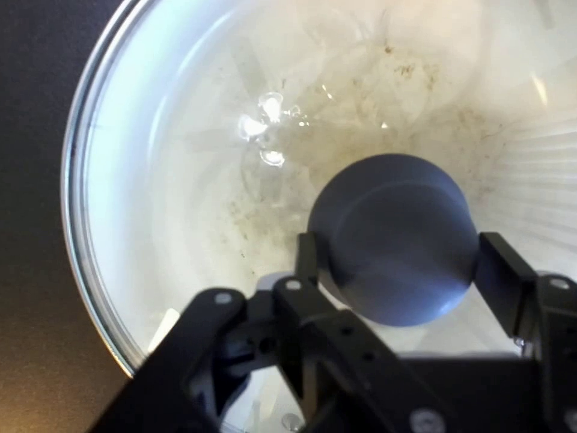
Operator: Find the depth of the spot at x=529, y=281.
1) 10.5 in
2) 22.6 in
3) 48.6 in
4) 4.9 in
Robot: 4
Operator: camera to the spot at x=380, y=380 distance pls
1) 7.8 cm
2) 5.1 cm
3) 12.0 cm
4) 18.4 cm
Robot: 1
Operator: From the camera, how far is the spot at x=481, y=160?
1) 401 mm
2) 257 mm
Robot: 2
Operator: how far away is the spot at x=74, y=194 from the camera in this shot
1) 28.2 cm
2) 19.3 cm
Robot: 2
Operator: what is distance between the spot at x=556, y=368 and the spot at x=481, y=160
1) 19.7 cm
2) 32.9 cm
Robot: 1
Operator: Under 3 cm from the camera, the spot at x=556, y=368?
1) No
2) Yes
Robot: 1
